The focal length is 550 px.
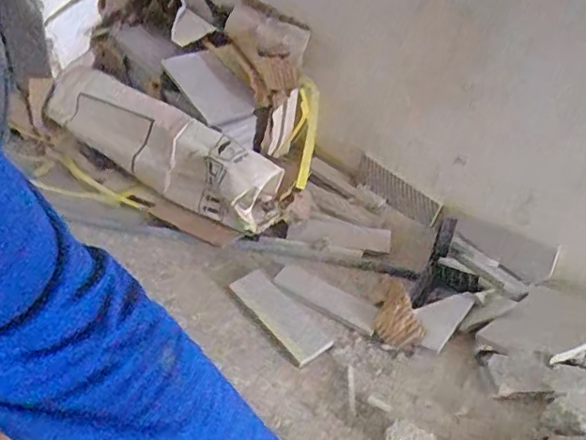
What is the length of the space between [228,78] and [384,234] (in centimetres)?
35.8

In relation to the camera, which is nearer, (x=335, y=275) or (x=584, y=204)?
(x=584, y=204)

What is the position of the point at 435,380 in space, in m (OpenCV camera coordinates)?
(0.167, 0.188, 0.647)

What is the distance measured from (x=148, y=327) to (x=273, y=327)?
394 millimetres

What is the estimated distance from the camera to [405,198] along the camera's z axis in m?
0.87

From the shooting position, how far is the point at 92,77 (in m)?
0.94

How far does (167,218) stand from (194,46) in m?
0.33

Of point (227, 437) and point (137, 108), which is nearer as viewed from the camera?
point (227, 437)

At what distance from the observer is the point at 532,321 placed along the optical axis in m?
0.78

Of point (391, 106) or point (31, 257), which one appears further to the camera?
point (391, 106)

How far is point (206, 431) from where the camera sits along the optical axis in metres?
0.30

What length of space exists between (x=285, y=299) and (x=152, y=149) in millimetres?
312

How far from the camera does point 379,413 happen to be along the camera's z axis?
1.969 feet

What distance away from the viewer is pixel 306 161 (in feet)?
2.40

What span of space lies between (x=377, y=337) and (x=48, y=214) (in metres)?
0.49

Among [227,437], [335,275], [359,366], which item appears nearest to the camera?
[227,437]

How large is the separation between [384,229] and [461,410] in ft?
0.96

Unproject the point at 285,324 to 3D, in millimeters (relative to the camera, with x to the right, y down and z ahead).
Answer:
(-9, 130, 687)

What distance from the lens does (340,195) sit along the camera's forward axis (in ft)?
2.92

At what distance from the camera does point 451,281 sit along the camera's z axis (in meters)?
0.73

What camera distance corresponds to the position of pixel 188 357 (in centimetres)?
30.5

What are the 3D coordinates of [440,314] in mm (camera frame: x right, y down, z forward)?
(187, 120, 699)

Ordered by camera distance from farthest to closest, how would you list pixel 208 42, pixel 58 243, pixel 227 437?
pixel 208 42 → pixel 227 437 → pixel 58 243
